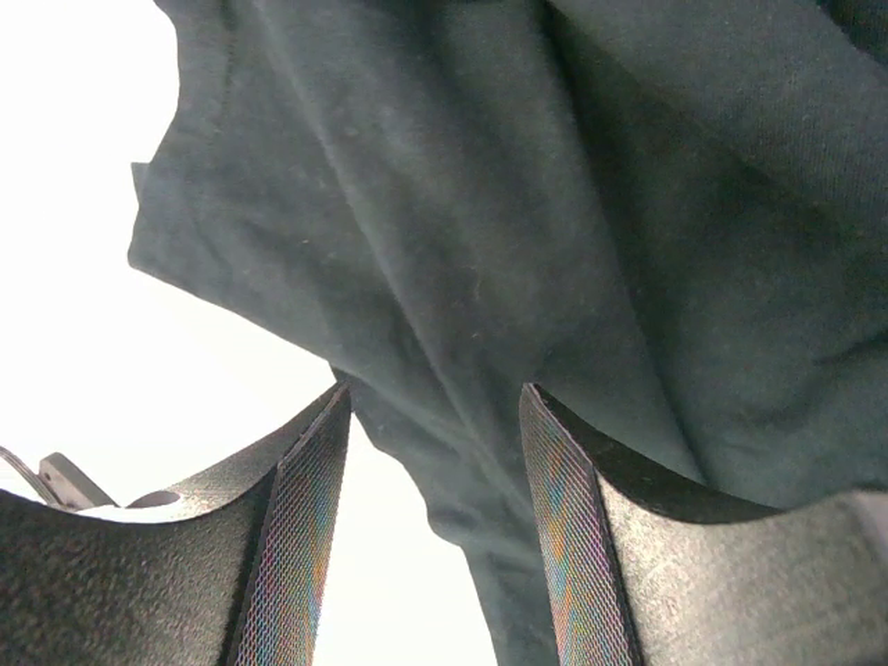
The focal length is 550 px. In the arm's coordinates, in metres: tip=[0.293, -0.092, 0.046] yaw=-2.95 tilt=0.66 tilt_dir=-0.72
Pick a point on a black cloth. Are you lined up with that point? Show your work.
Black cloth: pixel (618, 204)
Where the gripper would land if lowered vertically: (453, 382)
Offset right in the image ≈ 0.039 m
Offset up in the image ≈ 0.053 m
Image right, in the arm's axes = (cos(yaw), sin(yaw)) = (cos(-2.95), sin(-2.95)) = (-0.982, -0.190)
Image up, in the arm's axes = (-sin(yaw), cos(yaw)) = (0.190, -0.982)
Move = offset right × image right + offset up × image up = 0.039 × (-0.982, -0.190) + 0.053 × (0.190, -0.982) = (-0.028, -0.059) m
New position = tip + move = (0.293, -0.092) + (-0.028, -0.059) = (0.265, -0.151) m
Distance to move = √((-0.028)² + (-0.059)²) = 0.065 m
Lined up (within 0.02 m)? 0.065 ≥ 0.02, so no
